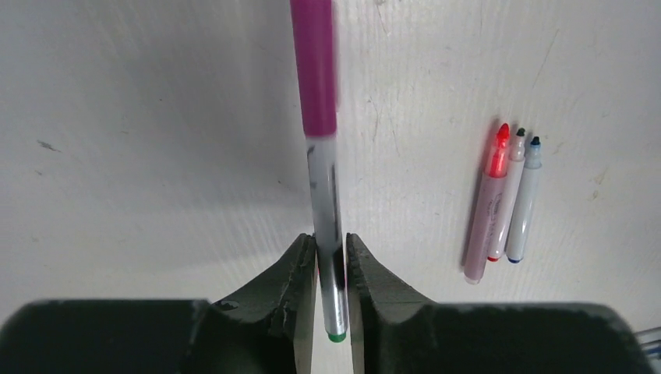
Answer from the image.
**Question:** If the magenta marker at [315, 39] is ranked as less distant from the camera than the thicker marker at [492, 185], is that ranking wrong or correct?
**Answer:** correct

**Question:** Rejecting the object shown lower in the frame, which of the thicker marker at [492, 185] or the magenta marker at [315, 39] would be chosen?
**Answer:** the magenta marker

**Question:** Starting at the magenta marker at [315, 39] and applying the offset to the thicker marker at [492, 185] twice, on which side of the thicker marker at [492, 185] do you land, left or right?
**Answer:** right

**Question:** If the thicker marker at [492, 185] rolls and bumps the magenta marker at [315, 39], does the magenta marker at [315, 39] get pushed left or right as the camera sees it?
**Answer:** left

**Question:** Treating the picture as a map oriented with north at the top, which is further south: the thicker marker at [492, 185] or the magenta marker at [315, 39]?
**Answer:** the thicker marker

